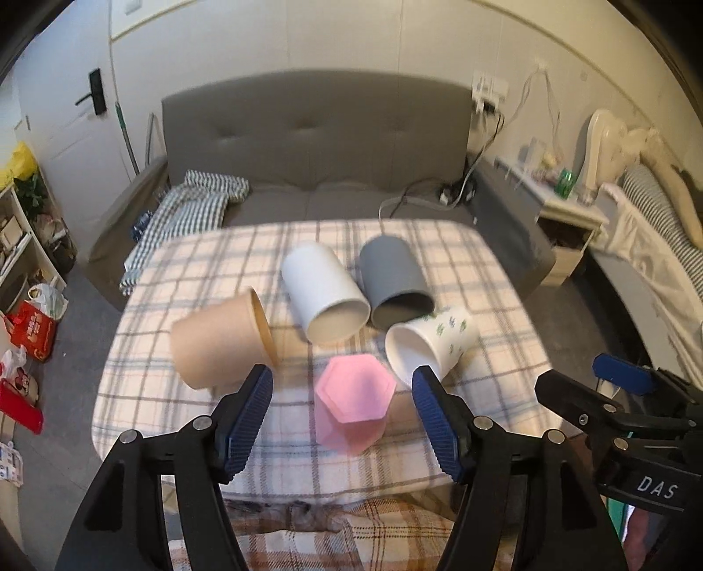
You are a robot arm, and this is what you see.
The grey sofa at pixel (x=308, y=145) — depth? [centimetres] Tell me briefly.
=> It's roughly 83.2 cm from the lens.
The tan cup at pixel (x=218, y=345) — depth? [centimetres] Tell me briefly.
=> It's roughly 20.8 cm from the lens.
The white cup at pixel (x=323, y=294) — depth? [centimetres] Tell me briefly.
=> It's roughly 25.6 cm from the lens.
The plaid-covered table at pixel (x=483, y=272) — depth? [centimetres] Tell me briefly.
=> It's roughly 38.3 cm from the lens.
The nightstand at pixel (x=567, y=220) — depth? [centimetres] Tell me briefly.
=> It's roughly 73.5 cm from the lens.
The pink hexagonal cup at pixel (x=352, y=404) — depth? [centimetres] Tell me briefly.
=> It's roughly 16.0 cm from the lens.
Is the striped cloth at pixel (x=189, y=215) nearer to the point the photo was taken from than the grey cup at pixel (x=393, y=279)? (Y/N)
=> N.
